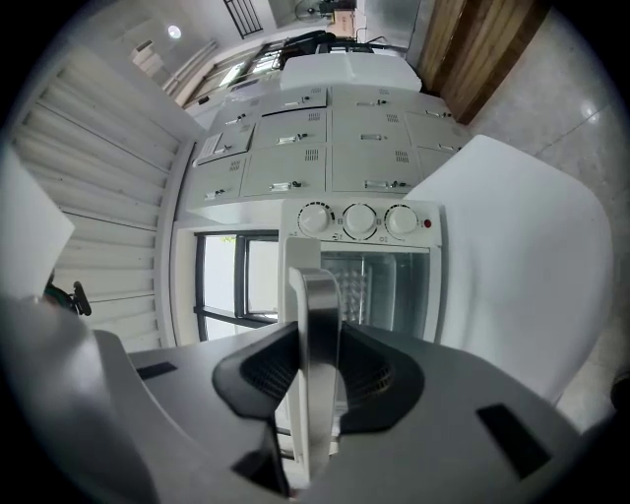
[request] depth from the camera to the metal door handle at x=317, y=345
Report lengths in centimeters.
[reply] It's 8.1 centimeters away.
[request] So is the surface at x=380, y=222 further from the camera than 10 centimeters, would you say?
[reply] Yes.
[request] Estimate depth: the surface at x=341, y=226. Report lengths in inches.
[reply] Close to 7.9 inches.
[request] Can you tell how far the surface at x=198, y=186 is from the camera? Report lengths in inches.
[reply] Around 29.1 inches.
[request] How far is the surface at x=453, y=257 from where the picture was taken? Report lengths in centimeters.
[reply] Roughly 18.2 centimeters from the viewpoint.
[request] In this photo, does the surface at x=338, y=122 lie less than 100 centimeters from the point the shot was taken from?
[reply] Yes.
